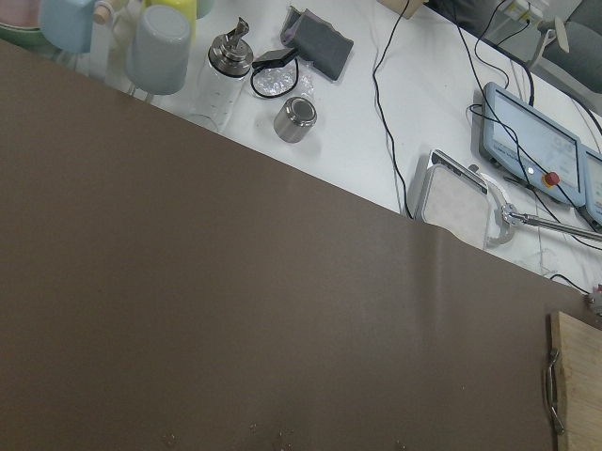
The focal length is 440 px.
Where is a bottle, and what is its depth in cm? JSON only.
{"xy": [227, 65], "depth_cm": 50.6}
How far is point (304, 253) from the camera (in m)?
0.52
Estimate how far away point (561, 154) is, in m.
1.01
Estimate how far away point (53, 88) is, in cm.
46.1
